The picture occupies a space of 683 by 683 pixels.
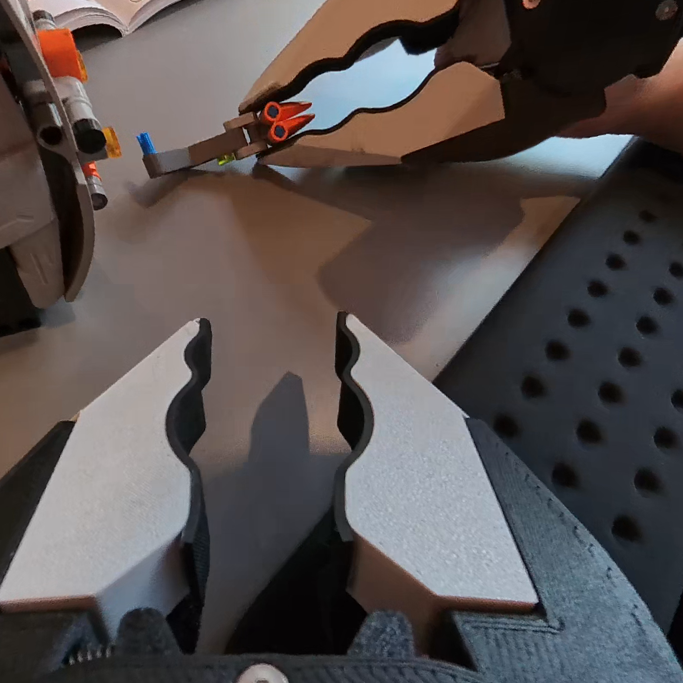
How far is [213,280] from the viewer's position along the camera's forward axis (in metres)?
0.185

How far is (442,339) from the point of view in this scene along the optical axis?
20.6 cm

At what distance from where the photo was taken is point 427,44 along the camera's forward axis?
0.217 metres

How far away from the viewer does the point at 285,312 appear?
0.617 ft

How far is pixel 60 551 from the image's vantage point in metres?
0.062

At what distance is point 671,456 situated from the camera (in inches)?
7.28

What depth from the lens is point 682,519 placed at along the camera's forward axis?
174 millimetres

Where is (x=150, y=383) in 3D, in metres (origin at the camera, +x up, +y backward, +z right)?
(-0.009, -0.098, -0.043)

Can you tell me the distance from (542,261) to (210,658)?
21.3cm

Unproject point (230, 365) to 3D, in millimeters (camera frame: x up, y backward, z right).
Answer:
(-10, -170, -43)

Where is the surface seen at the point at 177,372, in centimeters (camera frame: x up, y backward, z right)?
(-0.7, -10.2, -3.8)

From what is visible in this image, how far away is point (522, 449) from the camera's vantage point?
16.5cm

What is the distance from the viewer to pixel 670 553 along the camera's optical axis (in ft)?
0.544

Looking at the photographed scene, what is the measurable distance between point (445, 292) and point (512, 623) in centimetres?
16.8
